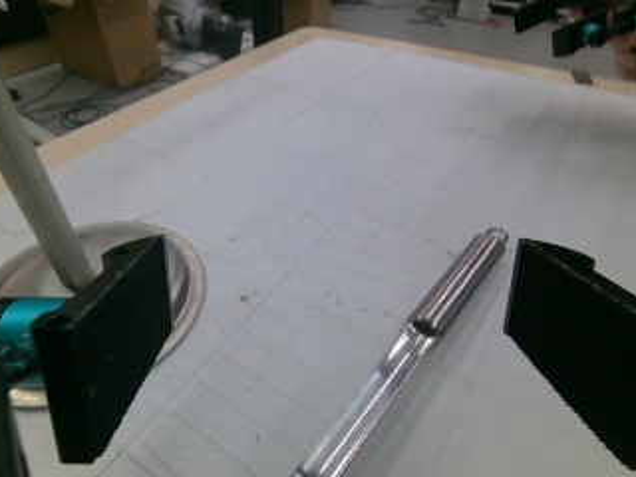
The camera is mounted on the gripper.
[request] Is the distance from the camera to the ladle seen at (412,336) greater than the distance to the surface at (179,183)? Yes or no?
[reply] no
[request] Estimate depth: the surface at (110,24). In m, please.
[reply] I'd say 1.827 metres.
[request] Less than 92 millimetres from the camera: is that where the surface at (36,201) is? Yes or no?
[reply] no
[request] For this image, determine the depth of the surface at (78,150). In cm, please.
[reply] About 40.5 centimetres.
